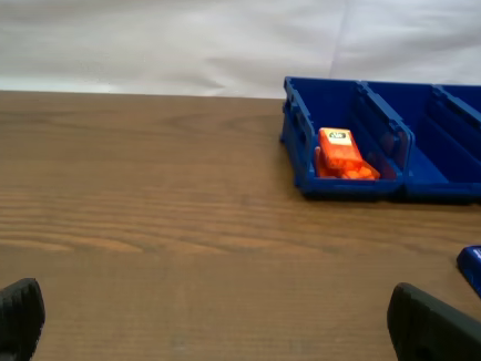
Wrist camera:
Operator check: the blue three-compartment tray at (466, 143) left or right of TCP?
Right

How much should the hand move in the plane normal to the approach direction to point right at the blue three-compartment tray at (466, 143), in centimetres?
Right by 26.7 centimetres and down by 7.4 centimetres

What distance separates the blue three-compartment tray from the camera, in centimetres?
About 39.7 centimetres

